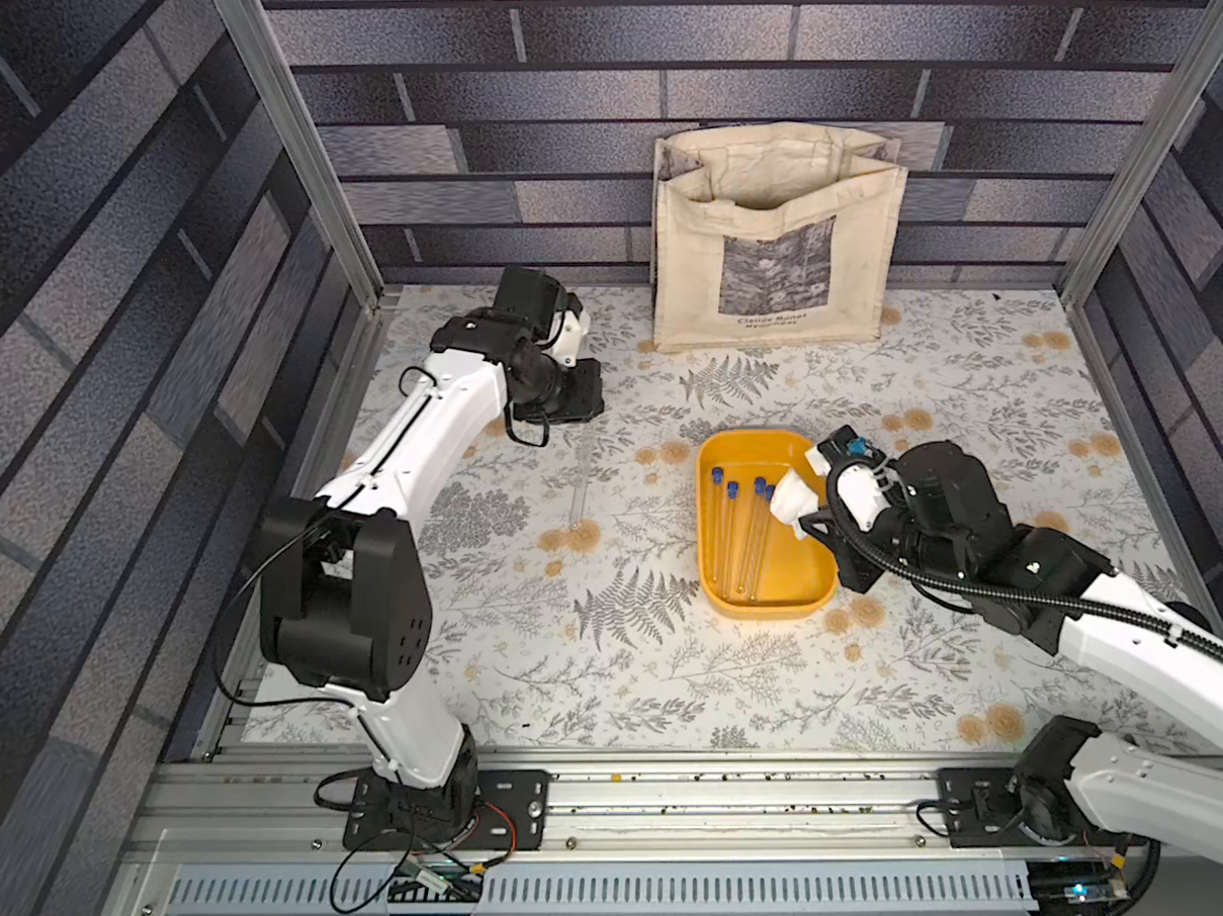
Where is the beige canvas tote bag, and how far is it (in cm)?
(762, 234), 94.9 cm
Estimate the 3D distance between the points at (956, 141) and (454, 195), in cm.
76.0
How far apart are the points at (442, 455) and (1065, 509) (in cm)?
82.9
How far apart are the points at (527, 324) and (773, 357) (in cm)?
53.5
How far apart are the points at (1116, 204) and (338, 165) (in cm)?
116.8
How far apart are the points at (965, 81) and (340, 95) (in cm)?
85.3
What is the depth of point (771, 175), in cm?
109.2
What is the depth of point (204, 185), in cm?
84.7
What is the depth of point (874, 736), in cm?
80.5
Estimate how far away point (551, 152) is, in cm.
107.9
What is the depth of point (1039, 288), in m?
1.257
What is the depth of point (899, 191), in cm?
98.2
